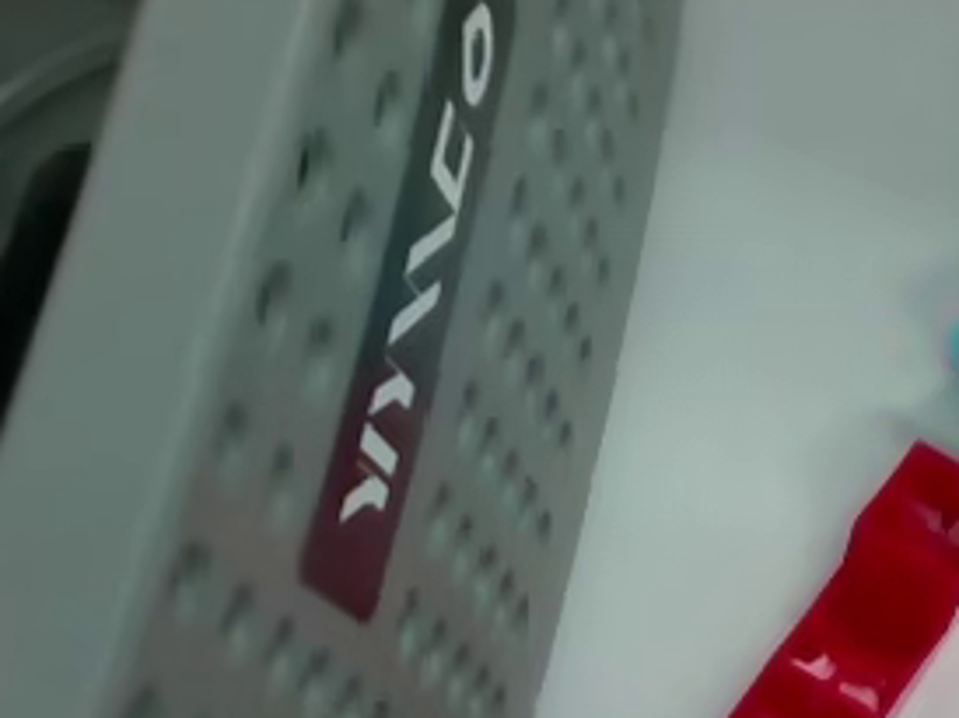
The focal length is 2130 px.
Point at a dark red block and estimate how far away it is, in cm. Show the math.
Pixel: (939, 520)
Opposite edges: (812, 608), (914, 676)
Size in pixels = √((914 - 812)² + (676 - 608)²) = 123 px
True size ≈ 1.5 cm
Distance from the camera = focal length · true size / size in pixels = 2130 · 1.5 / 123 = 26.0 cm
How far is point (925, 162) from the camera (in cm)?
28.0
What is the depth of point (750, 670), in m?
0.265
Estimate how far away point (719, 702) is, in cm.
26.4
